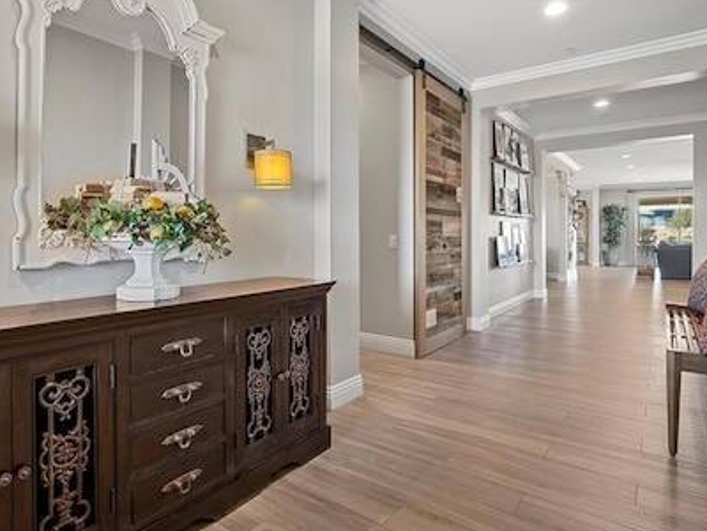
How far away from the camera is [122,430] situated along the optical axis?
1548 millimetres

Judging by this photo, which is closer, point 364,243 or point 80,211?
point 80,211

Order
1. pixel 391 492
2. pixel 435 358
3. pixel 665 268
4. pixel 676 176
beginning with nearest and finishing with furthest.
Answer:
pixel 391 492 < pixel 435 358 < pixel 665 268 < pixel 676 176

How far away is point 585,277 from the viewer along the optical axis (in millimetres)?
11949

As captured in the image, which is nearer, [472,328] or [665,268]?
[472,328]

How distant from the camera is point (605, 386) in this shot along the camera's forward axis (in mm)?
3634

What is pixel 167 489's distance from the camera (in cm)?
172

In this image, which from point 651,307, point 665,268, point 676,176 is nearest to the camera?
point 651,307

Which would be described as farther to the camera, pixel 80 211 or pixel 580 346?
pixel 580 346

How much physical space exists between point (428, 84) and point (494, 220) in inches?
92.3

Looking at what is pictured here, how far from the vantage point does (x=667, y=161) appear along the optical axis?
444 inches

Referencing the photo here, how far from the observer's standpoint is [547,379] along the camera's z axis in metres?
3.80

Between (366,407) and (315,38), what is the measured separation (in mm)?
2499

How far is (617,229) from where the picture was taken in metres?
15.8

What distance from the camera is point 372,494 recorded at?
7.07 feet

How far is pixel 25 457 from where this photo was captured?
131 cm

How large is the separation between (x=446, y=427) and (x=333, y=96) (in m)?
2.20

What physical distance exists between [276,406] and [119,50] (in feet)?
5.84

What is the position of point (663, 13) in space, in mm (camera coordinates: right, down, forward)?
(2515, -2069, 3752)

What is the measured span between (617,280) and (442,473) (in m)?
10.5

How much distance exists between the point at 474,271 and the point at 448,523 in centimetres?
377

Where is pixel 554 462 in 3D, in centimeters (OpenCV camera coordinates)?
(100, 98, 249)

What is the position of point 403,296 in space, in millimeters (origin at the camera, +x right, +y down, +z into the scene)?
(458, 274, 4422)
